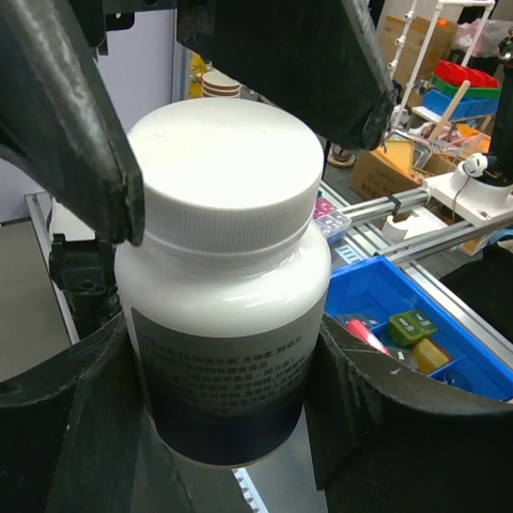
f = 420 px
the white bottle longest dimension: 9.4cm
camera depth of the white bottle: 8.0cm
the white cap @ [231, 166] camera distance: 7.5cm
